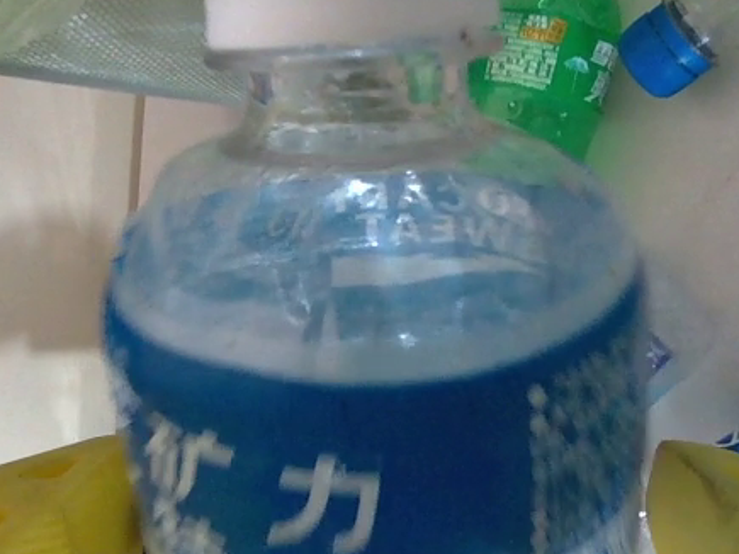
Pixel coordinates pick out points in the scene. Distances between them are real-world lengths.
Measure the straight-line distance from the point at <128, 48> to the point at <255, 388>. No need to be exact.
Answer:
26 cm
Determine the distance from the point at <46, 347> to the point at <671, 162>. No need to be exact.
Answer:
61 cm
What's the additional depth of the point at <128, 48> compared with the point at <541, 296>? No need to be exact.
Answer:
22 cm
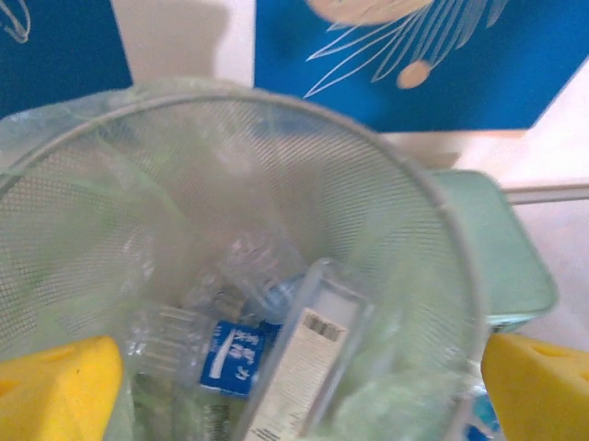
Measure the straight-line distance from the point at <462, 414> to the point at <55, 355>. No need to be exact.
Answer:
15 cm
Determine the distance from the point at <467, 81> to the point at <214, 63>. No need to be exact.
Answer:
31 cm
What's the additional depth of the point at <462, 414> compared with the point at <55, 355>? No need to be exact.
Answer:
7 cm
